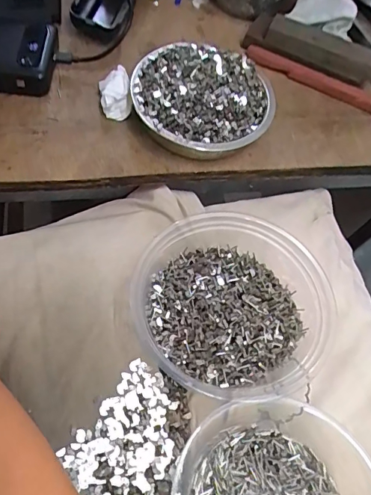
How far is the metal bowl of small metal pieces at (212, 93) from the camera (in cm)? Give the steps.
Opposite edges: (130, 98), (275, 98)
Actual size ≈ 12.3 cm
Size in the image = 275 - 130 = 145 px
Focal length ≈ 430 px
Depth = focal length × actual size / size in the image = 430 × 12.3 / 145 = 36.5 cm
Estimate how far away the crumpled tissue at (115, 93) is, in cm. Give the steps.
Opposite edges: (117, 66), (123, 120)
Actual size ≈ 4.6 cm
Size in the image = √((123 - 117)² + (120 - 66)²) = 54 px
Depth = focal length × actual size / size in the image = 430 × 4.6 / 54 = 36.6 cm
